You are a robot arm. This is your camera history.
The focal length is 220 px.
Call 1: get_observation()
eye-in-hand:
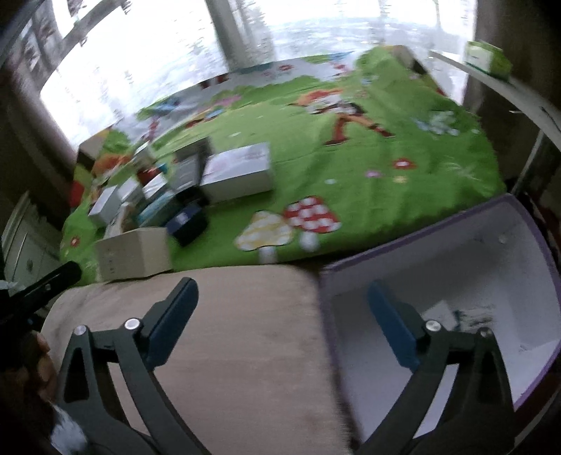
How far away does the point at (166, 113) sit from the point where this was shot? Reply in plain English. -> Its depth is about 0.56 meters.
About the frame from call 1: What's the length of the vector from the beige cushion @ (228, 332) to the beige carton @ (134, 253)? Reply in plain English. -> About 0.13 meters apart.
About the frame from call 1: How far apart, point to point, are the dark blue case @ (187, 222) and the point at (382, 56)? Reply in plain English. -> About 0.52 meters.
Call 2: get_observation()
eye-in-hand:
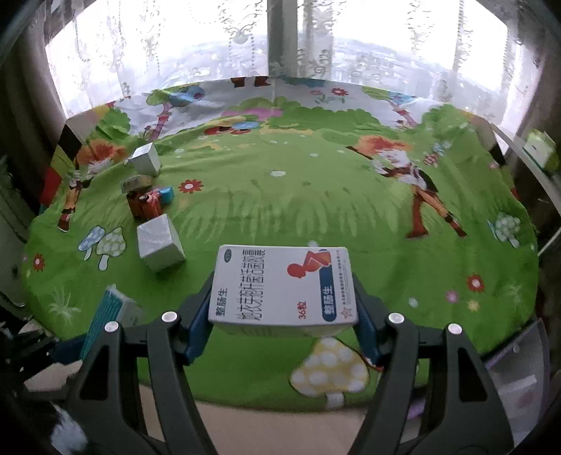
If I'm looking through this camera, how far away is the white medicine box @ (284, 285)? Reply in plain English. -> 0.09 meters, roughly.
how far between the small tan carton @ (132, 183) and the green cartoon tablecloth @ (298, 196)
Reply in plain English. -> Estimated: 0.21 meters.
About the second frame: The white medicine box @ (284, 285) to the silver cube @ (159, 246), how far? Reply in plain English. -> Approximately 0.14 meters.
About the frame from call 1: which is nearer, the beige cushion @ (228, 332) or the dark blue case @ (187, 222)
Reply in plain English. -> It looks like the beige cushion is nearer.
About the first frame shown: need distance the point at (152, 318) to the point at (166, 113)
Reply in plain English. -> Around 0.69 meters.
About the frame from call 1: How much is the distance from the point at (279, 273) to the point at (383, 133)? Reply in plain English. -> Just about 0.27 meters.
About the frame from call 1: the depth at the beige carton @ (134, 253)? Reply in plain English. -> It's roughly 0.18 meters from the lens.
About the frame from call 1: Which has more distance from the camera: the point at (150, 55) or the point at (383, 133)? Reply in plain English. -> The point at (150, 55) lies farther out.
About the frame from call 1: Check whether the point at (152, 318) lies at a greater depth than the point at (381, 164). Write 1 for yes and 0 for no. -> 0
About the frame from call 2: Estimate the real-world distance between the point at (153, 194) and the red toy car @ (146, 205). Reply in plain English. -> ~0.02 meters
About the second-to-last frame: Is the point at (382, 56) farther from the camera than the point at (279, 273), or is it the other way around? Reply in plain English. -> I'd go with the point at (382, 56).
